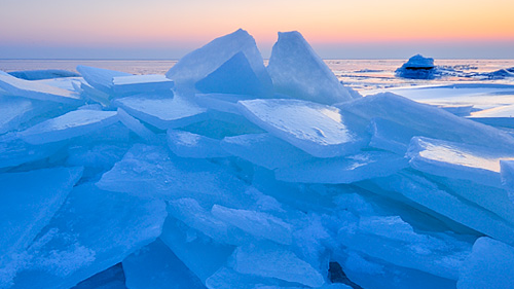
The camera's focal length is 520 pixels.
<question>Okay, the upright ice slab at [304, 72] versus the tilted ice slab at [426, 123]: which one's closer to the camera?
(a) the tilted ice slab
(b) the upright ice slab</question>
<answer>a</answer>
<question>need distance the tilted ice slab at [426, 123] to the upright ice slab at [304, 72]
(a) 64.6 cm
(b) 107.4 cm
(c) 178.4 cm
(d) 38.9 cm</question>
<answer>b</answer>
